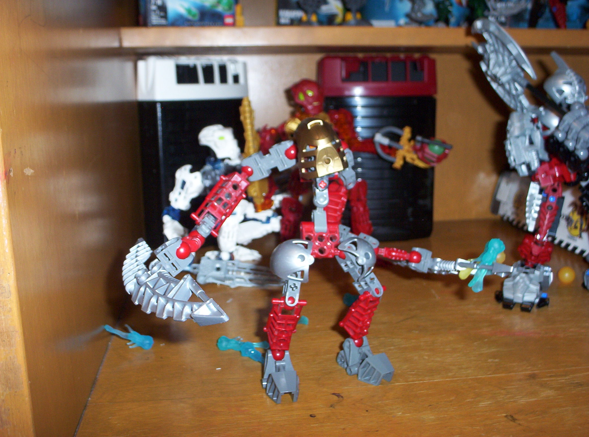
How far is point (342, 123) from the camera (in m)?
0.694
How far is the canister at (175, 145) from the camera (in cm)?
76.8
